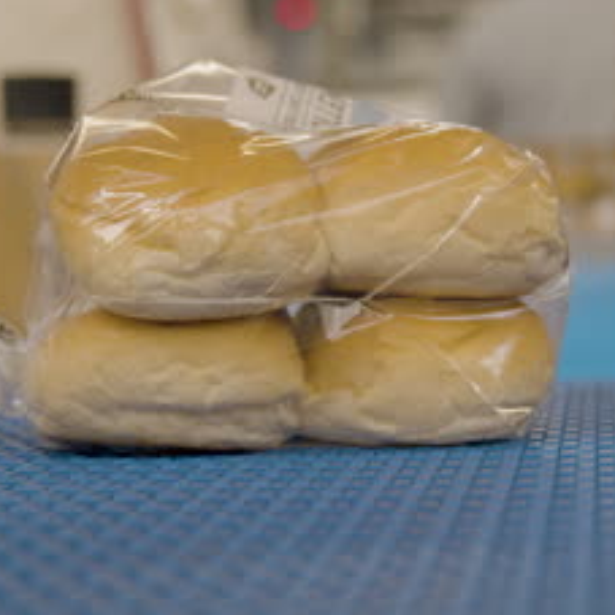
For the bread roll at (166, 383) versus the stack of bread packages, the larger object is the stack of bread packages.
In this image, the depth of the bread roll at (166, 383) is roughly 64.1 cm.
